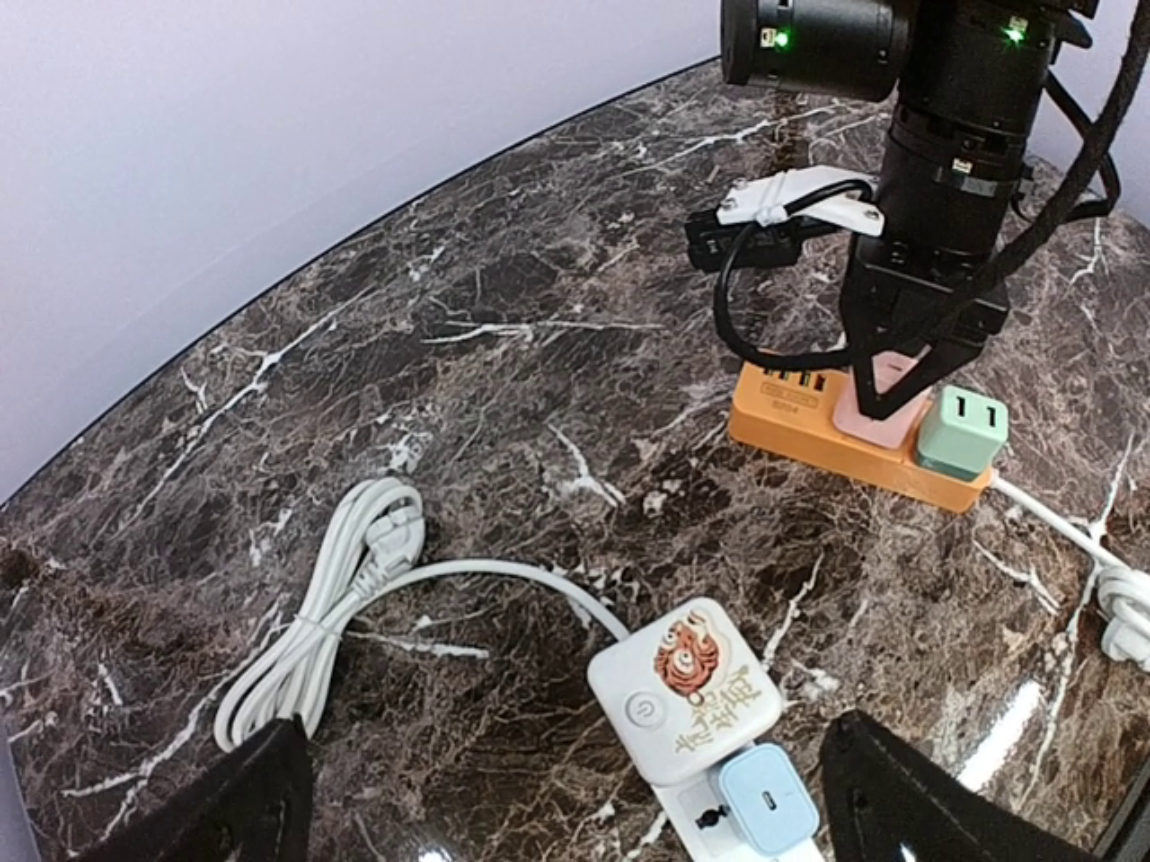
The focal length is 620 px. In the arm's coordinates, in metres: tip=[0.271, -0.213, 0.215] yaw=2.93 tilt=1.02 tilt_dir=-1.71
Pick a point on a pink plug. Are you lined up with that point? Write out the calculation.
Pink plug: at (901, 422)
Spot straight below the gripper: (622, 787)
Offset right in the picture ≈ 0.158 m
Offset up in the picture ≈ 0.160 m
Picture right, in the arm's axes = (cos(yaw), sin(yaw)) = (cos(2.93), sin(2.93)) = (-0.978, 0.210)
Picture up, in the arm's axes = (-sin(yaw), cos(yaw)) = (-0.210, -0.978)
Move = offset right * picture right + offset up * picture up = 0.158 * (-0.978, 0.210) + 0.160 * (-0.210, -0.978) = (-0.188, -0.123) m
Target = tip + move = (0.271, -0.213) + (-0.188, -0.123) = (0.083, -0.336) m
Distance to move = sqrt((-0.188)^2 + (-0.123)^2) = 0.225 m
Lined up (within 0.02 m)? 0.225 >= 0.02, so no
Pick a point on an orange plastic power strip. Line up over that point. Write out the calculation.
Orange plastic power strip: at (780, 412)
Spot straight below the gripper: (622, 787)
Offset right in the picture ≈ 0.098 m
Offset up in the picture ≈ 0.184 m
Picture right, in the arm's axes = (cos(yaw), sin(yaw)) = (cos(2.93), sin(2.93)) = (-0.978, 0.210)
Picture up, in the arm's axes = (-sin(yaw), cos(yaw)) = (-0.210, -0.978)
Move = offset right * picture right + offset up * picture up = 0.098 * (-0.978, 0.210) + 0.184 * (-0.210, -0.978) = (-0.134, -0.159) m
Target = tip + move = (0.271, -0.213) + (-0.134, -0.159) = (0.137, -0.372) m
Distance to move = sqrt((-0.134)^2 + (-0.159)^2) = 0.208 m
Lined up already (within 0.02 m)? 0.208 >= 0.02, so no
